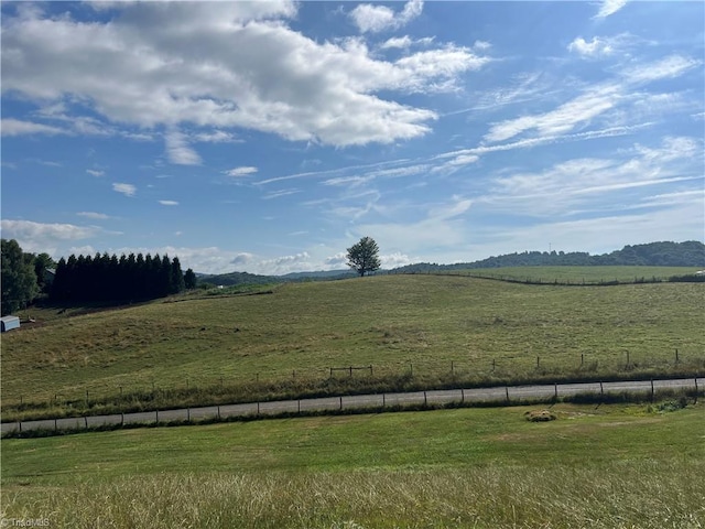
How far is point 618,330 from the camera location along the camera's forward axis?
5006 centimetres

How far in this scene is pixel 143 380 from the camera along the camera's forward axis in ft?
144

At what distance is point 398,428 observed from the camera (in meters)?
25.7

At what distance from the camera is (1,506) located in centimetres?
774

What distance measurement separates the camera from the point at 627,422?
23531 millimetres

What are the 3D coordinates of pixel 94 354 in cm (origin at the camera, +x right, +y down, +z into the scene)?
(-2855, 992, 5591)

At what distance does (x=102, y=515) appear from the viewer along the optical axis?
247 inches

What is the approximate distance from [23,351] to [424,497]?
6386 cm

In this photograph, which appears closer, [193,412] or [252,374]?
[193,412]

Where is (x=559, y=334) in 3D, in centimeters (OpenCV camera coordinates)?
(2036, 689, 4984)

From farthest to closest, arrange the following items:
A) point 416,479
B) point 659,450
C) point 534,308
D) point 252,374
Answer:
point 534,308 → point 252,374 → point 659,450 → point 416,479

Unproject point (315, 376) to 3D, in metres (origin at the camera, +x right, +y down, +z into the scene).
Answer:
(-2.86, 8.68, 39.25)

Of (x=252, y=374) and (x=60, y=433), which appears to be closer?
(x=60, y=433)

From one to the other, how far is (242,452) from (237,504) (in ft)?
57.6

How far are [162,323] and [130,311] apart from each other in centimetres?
1491

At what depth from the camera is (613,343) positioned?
44.5m

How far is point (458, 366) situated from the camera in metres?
39.9

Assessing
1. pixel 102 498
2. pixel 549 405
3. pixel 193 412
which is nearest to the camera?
pixel 102 498

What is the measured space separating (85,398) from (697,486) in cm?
4122

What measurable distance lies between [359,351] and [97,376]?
2544cm

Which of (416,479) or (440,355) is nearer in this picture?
(416,479)

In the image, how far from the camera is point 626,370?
1388 inches

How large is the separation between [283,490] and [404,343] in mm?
43053
